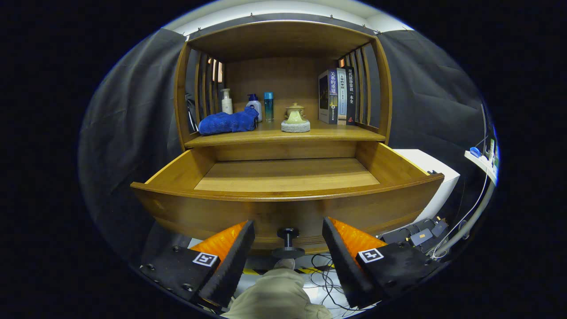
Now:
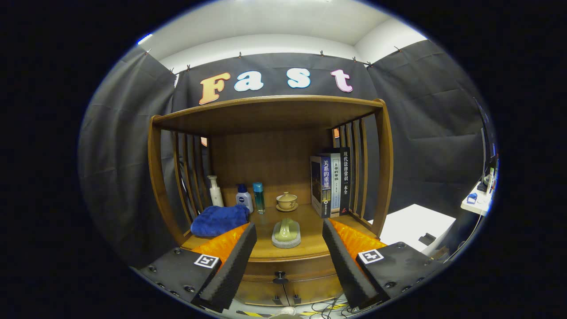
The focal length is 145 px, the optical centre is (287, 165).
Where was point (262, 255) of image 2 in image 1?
[271, 136]
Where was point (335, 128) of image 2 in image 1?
[341, 59]
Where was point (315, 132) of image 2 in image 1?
[323, 61]
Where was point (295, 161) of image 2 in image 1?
[304, 80]
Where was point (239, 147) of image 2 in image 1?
[252, 69]
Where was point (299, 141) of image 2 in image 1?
[308, 65]
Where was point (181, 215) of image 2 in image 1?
hidden
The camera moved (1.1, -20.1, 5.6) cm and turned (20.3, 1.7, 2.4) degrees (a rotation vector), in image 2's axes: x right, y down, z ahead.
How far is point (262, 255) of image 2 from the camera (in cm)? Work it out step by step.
Same point in image 1: (271, 136)
Lens distortion: too large to triangulate
Estimated depth ≈ 27.7 cm
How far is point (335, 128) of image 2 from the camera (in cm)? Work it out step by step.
Same point in image 1: (341, 59)
Lens distortion: too large to triangulate
Estimated depth ≈ 56.2 cm
